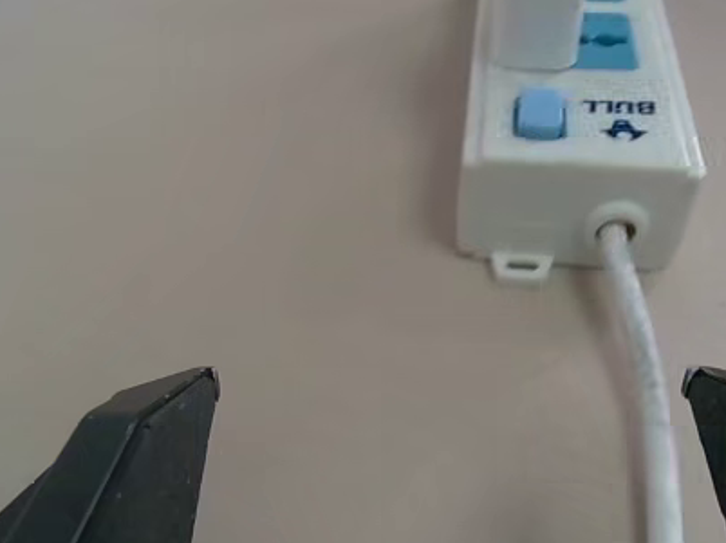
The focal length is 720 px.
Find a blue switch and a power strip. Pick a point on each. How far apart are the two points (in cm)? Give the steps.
Blue switch: at (539, 109), depth ≈ 17.7 cm
Power strip: at (580, 148), depth ≈ 17.2 cm
Difference in the image plane ≈ 1.4 cm
Depth difference = 17.7 - 17.2 = 0.5 cm
Distance = √(difference in the image plane² + depth difference²) = √(1.4² + 0.5²) = 1.5 cm
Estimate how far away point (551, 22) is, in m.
0.185
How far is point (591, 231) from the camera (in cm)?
18.1
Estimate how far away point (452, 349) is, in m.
0.179
